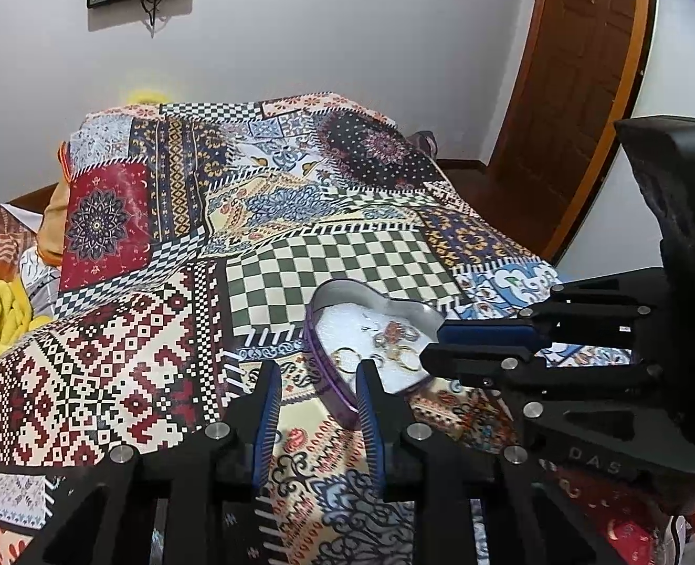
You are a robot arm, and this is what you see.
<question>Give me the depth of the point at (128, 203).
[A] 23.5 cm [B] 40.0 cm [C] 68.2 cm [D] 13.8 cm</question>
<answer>[B] 40.0 cm</answer>
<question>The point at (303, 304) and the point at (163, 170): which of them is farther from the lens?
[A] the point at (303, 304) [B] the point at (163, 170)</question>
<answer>[B] the point at (163, 170)</answer>
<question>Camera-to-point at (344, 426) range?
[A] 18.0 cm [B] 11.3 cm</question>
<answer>[A] 18.0 cm</answer>
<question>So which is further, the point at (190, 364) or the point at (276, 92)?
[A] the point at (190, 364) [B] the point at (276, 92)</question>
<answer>[B] the point at (276, 92)</answer>
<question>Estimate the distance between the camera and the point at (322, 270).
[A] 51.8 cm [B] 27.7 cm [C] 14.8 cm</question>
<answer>[B] 27.7 cm</answer>
